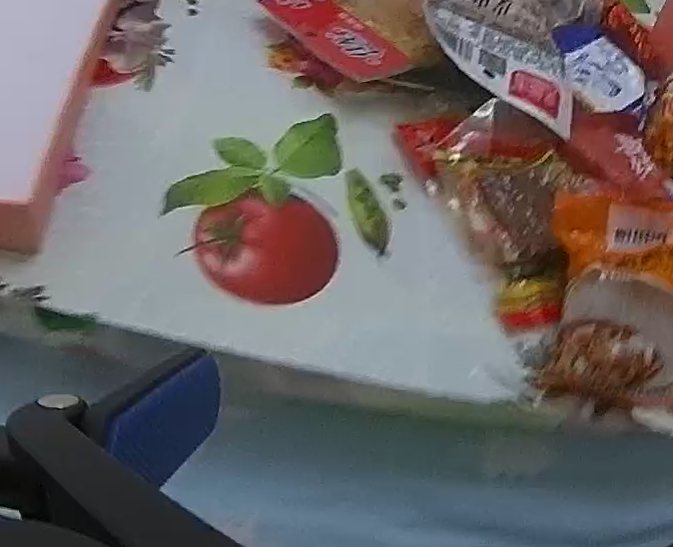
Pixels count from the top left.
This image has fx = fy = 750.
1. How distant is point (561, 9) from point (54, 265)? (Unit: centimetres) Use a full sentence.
The distance separating point (54, 265) and point (561, 9) is roughly 38.9 cm.
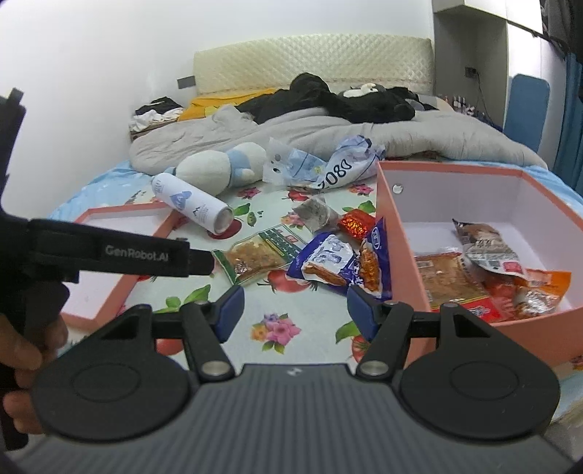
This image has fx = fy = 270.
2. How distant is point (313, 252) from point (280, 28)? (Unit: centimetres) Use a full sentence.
The distance separating point (280, 28) and point (313, 252) is roughly 197.2 cm.
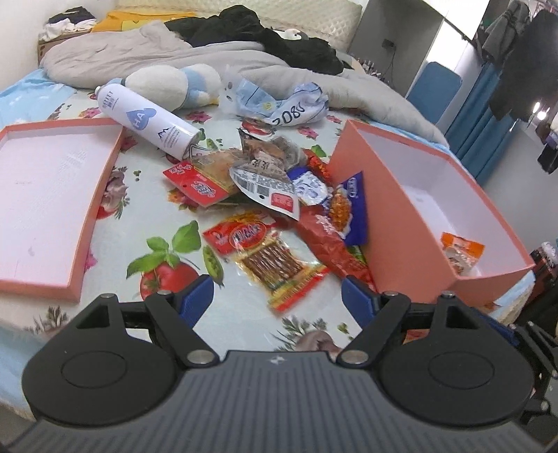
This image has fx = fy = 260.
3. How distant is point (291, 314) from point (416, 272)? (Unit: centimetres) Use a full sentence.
The distance separating point (416, 272) and point (291, 314) is roughly 14.8 cm.
